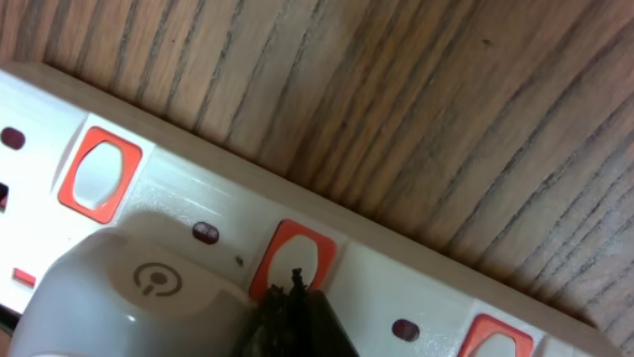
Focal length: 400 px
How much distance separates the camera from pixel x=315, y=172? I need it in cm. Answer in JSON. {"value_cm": 11.5}
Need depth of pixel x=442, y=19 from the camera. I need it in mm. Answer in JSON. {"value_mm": 98}
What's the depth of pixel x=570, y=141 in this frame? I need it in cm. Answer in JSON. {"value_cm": 10.4}
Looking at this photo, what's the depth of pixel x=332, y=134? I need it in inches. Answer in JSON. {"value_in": 4.4}
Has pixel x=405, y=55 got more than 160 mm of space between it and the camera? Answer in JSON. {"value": false}
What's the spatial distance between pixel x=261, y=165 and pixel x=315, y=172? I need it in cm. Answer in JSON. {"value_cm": 1.6}
